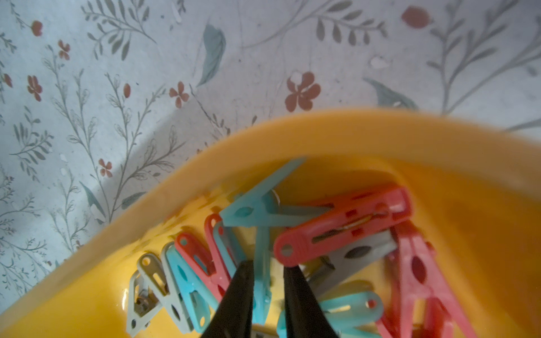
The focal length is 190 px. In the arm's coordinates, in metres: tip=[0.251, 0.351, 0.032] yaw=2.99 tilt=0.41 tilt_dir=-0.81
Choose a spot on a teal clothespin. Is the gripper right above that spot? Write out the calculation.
Teal clothespin: at (260, 217)
Spot straight below the gripper: (272, 266)
Offset right in the picture ≈ -0.005 m
Offset up in the picture ≈ 0.028 m
Picture right, in the arm's axes = (cos(yaw), sin(yaw)) = (cos(2.99), sin(2.99)) = (-0.989, 0.151)
Picture up, in the arm's axes = (-sin(yaw), cos(yaw)) = (-0.151, -0.989)
Move = offset right × picture right + offset up × picture up = -0.005 × (-0.989, 0.151) + 0.028 × (-0.151, -0.989) = (0.001, -0.028) m
Goal = tip + move = (0.251, 0.351) + (0.001, -0.028) = (0.252, 0.323) m
Distance to move = √(0.001² + (-0.028)²) = 0.028 m
Lined up (within 0.02 m)? 0.028 ≥ 0.02, so no
